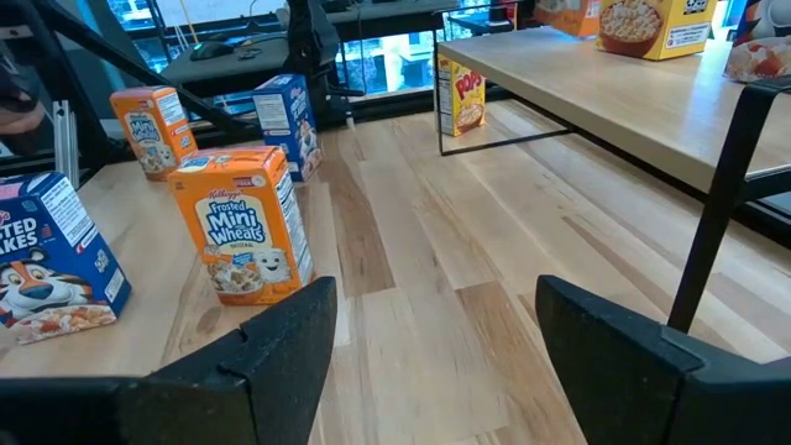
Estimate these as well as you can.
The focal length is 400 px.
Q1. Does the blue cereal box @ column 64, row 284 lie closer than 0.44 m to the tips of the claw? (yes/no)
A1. yes

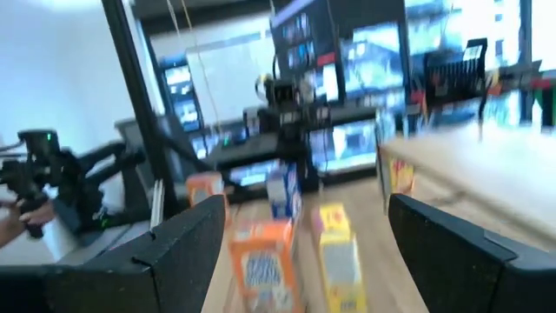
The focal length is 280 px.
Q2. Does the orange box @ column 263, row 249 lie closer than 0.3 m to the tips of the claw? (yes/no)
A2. yes

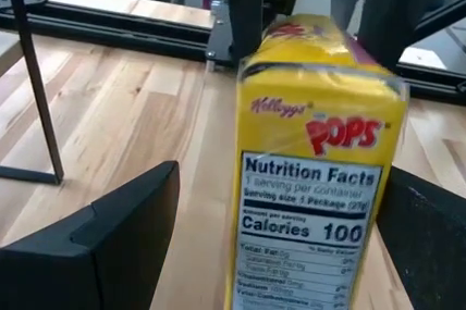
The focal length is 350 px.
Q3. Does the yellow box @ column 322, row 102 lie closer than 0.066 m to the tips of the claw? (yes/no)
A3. yes

